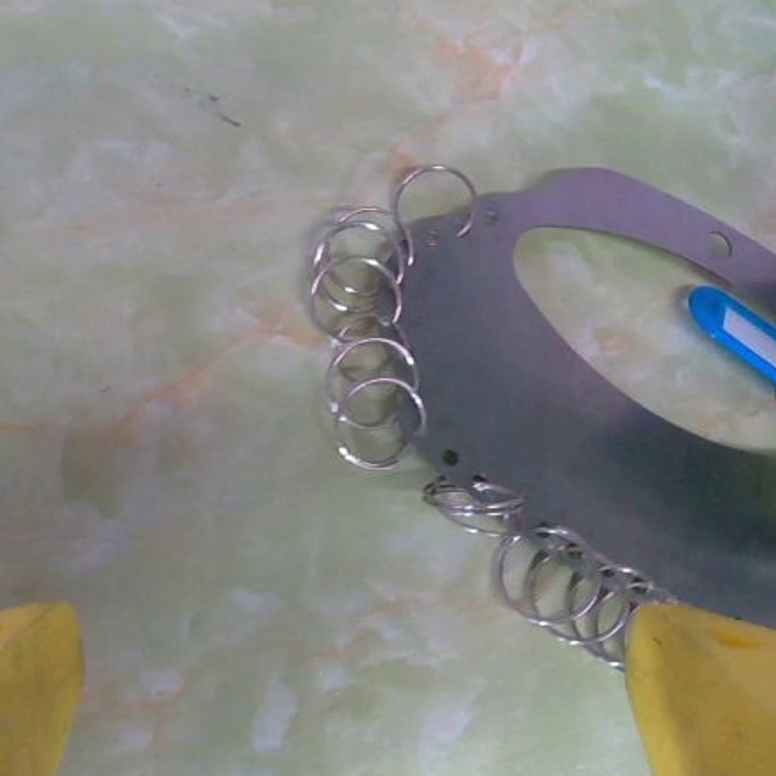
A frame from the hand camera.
1. When the gripper slides sideways to push the blue-tagged key at (757, 347), which side of the gripper leads, left or right, from the camera's view?
right
2. Which way should the flat grey oval plate at (519, 398) slide to reach the nearer side edge of the photo, right or left?
right
